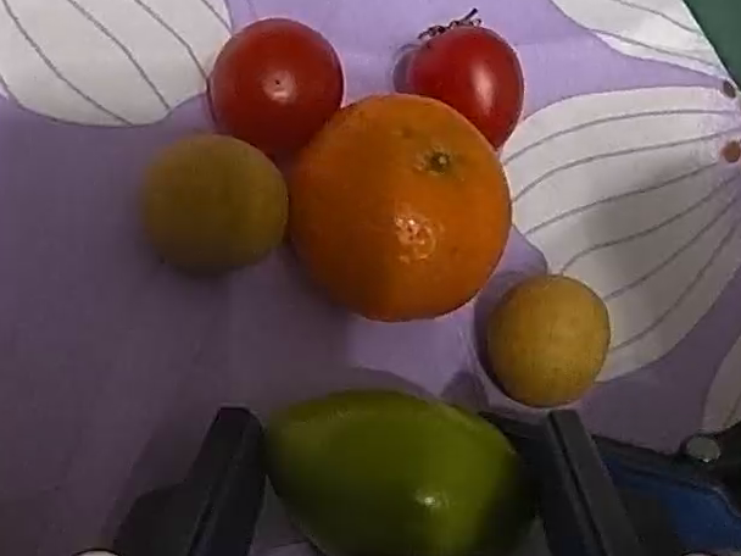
1. Find the green mango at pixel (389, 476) in the camera frame (x right, y down, z forward) and report its coordinates in cm.
(-0.3, 3.4, 10.4)
